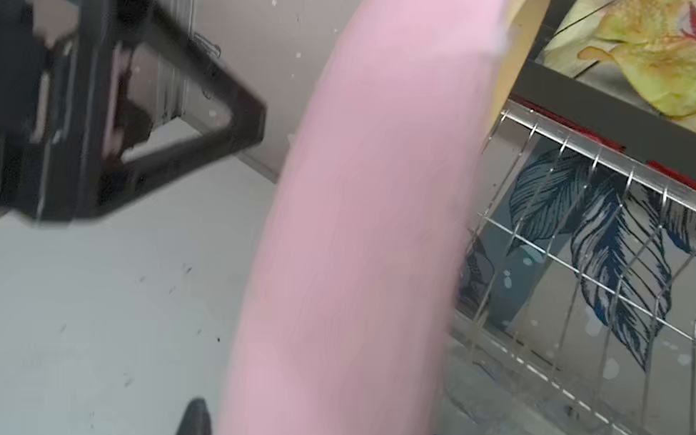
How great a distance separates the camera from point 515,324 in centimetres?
74.6

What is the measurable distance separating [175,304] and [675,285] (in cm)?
56.6

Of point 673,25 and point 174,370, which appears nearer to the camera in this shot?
point 673,25

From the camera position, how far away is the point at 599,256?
65.1 centimetres

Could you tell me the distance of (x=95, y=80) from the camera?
0.351 feet

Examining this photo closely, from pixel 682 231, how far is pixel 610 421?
0.777 feet

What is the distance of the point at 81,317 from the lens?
0.53 metres

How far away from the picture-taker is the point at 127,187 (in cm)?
12.3

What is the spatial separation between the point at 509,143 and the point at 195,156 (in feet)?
1.78

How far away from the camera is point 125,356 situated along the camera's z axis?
1.710 feet

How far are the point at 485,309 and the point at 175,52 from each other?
2.240ft

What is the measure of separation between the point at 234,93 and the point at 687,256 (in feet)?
1.97

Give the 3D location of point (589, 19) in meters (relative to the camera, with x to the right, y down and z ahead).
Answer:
(0.193, -0.154, 0.427)

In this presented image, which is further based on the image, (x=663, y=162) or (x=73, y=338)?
(x=73, y=338)

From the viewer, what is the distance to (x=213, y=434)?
3.00 inches

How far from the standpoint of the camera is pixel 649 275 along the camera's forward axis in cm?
63.8

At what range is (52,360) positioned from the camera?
19.27 inches

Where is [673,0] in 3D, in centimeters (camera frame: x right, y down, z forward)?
(23.4, -15.3, 39.4)

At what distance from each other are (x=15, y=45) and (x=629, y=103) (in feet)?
1.31

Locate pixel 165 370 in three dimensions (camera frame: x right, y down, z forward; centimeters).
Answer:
(-20.3, 15.8, 52.9)
